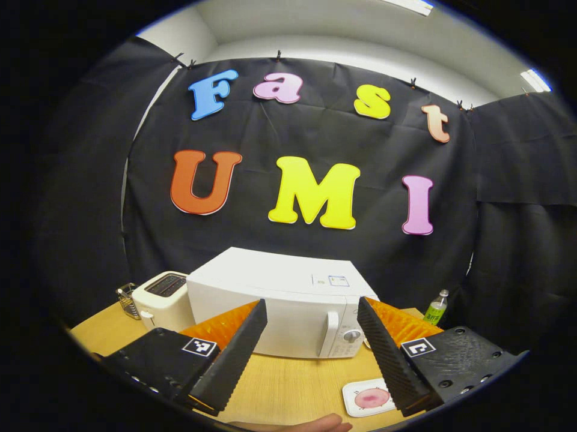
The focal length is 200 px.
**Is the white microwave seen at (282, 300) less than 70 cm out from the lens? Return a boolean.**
true

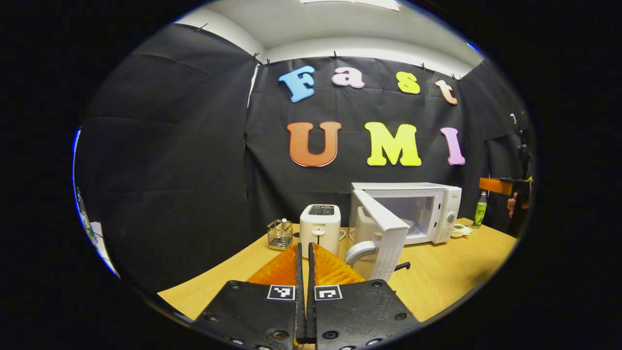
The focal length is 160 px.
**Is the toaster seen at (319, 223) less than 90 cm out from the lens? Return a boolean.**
true

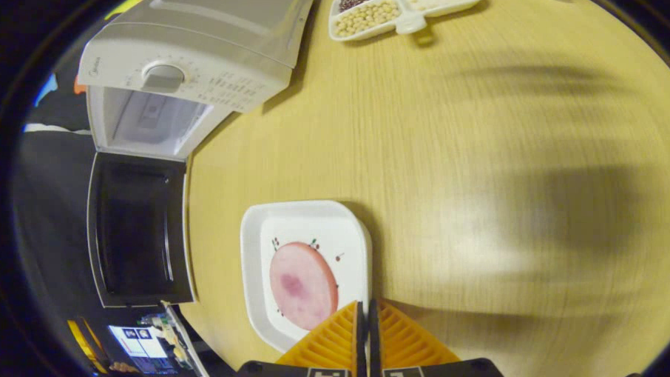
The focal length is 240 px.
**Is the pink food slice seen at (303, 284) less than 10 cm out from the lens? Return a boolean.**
false

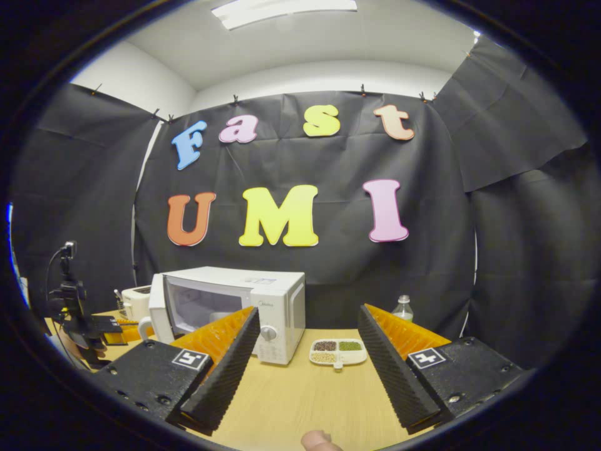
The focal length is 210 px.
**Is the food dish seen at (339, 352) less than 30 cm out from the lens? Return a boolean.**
false

